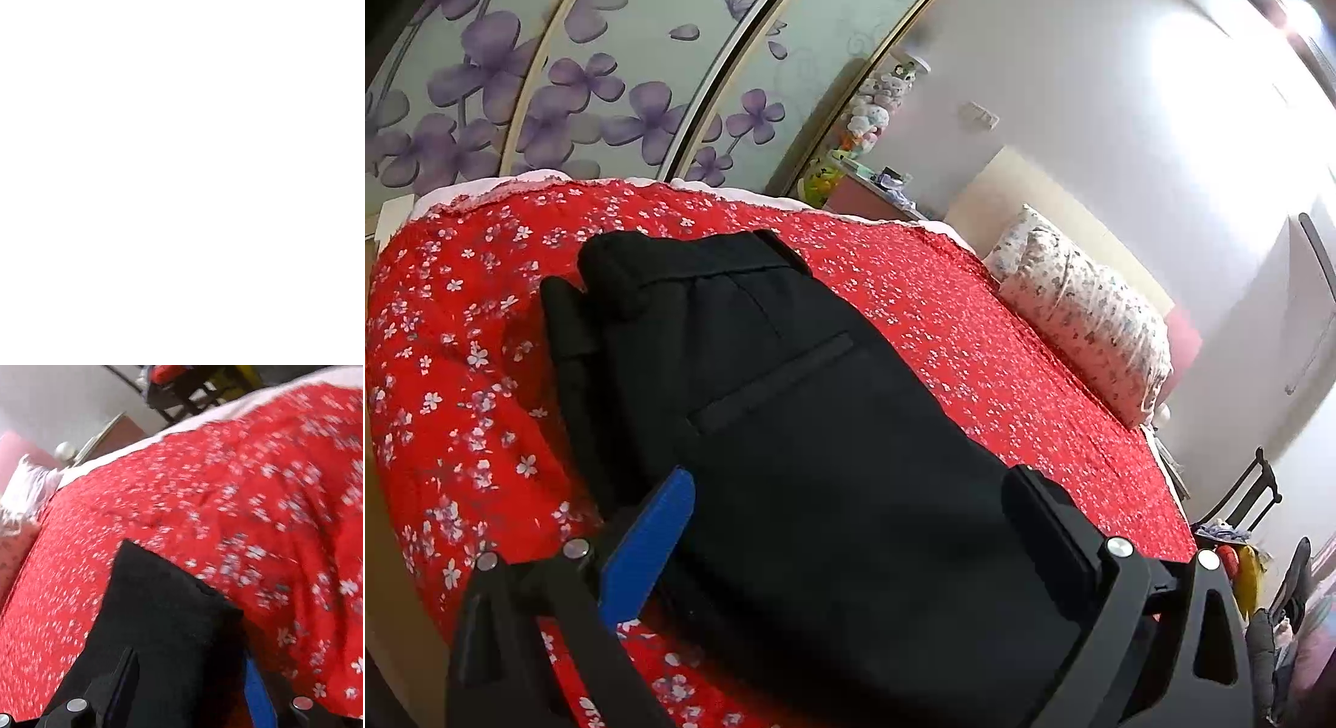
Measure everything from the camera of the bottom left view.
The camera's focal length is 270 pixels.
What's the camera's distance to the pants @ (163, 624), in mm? approximately 160 millimeters
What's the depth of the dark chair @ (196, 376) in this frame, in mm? approximately 1187 millimeters
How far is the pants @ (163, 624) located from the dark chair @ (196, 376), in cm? approximately 139.0 centimeters
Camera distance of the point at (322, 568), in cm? approximately 13.2 centimeters
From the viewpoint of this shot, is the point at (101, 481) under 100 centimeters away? yes
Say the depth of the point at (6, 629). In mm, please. approximately 738 millimeters
